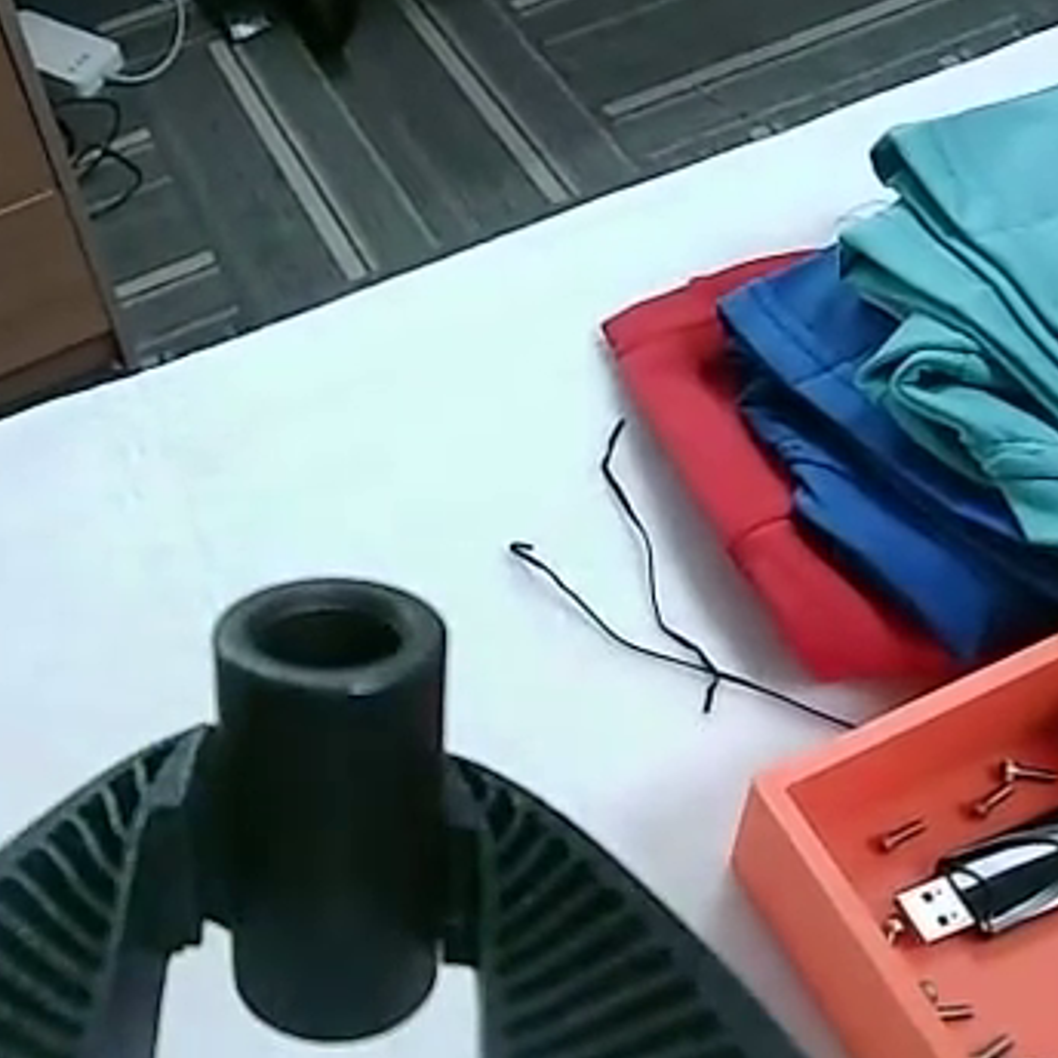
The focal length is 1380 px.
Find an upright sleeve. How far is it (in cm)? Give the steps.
Position in the image: (333, 739)
Opposite edges: (211, 807), (447, 812)
Apparent size = √((447 − 211)² + (812 − 807)²) = 236 px
True size ≈ 2.2 cm
Depth = focal length × true size / apparent size = 1380 × 2.2 / 236 = 12.9 cm
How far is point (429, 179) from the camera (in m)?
1.392
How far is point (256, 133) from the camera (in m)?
1.471
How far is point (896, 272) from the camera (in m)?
0.350
